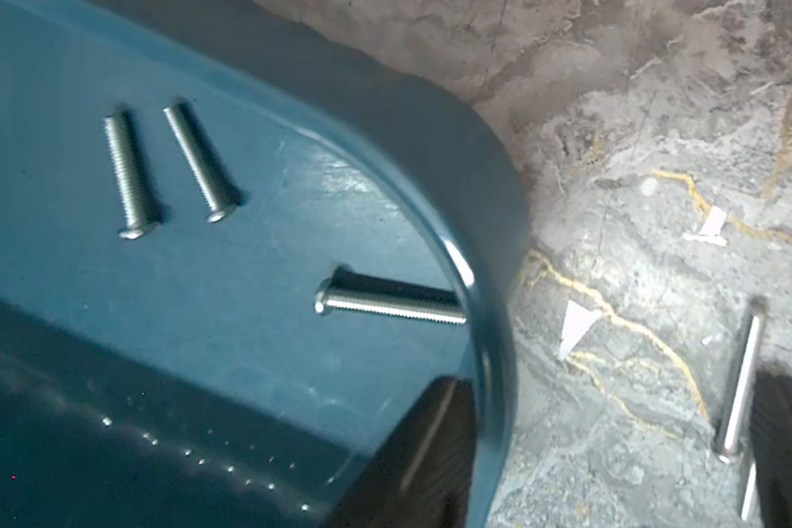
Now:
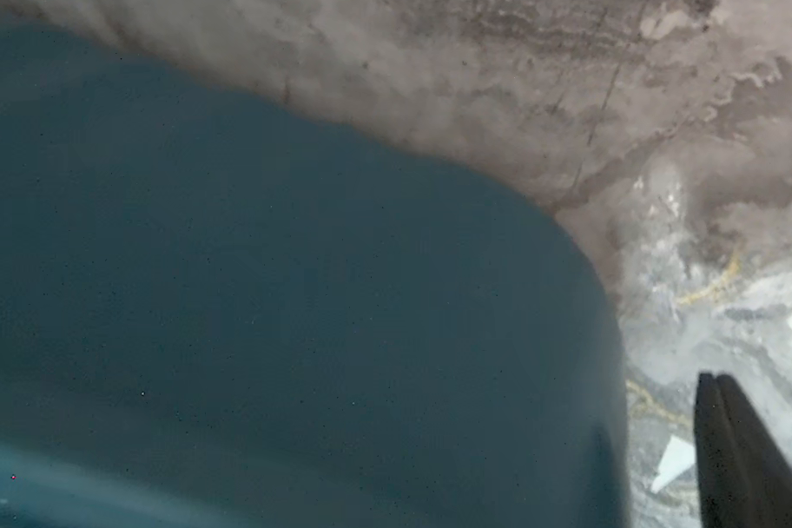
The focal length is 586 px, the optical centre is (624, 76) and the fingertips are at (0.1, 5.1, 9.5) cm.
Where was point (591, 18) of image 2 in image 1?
out of view
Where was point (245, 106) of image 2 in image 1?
[273, 30]
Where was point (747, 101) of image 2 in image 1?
[590, 14]
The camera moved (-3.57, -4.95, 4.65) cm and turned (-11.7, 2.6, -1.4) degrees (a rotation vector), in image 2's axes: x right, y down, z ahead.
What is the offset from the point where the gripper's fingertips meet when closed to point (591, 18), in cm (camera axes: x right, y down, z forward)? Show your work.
Same point in image 1: out of view, so can't triangulate
Depth by eye ≈ 9.5 cm
Right of the camera = (x - centre x) × depth / focal length = (591 - 624) × 9.5 / 586 = -0.5 cm
Down from the camera = (y - centre y) × depth / focal length = (18 - 76) × 9.5 / 586 = -0.9 cm
From the fingertips = (right, down, depth) - fingertips = (-0.5, -0.9, 9.5) - (0.1, 5.1, 9.5) = (-0.6, -6.0, 0.0) cm
Between the fingers? no
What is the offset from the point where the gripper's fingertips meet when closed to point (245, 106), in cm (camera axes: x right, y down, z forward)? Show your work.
Same point in image 1: (273, 30)
Lens distortion: small
Without the rotation = (273, 30) rotated by (11.7, -2.6, 1.4) degrees = (223, -107)
Disparity in y = -107 - 106 = -213 px
Pixels from centre = -107 - 76 = -183 px
Depth = (focal length × move down - pixels from centre × move ahead) / disparity = (586 × (-4.95) - (-183) × 4.65) / (-213) = (-2900.7 - (-850.95)) / (-213) = -2049.75 / (-213) = 9.6 cm
Right of the camera = (x - centre x) × depth / focal length = (245 - 624) × 9.6 / 586 = -6.2 cm
Down from the camera = (y - centre y) × depth / focal length = (106 - 76) × 9.6 / 586 = 0.5 cm
From the fingertips = (right, down, depth) - fingertips = (-6.2, 0.5, 9.6) - (0.1, 5.1, 9.5) = (-6.3, -4.6, 0.1) cm
Between the fingers? no
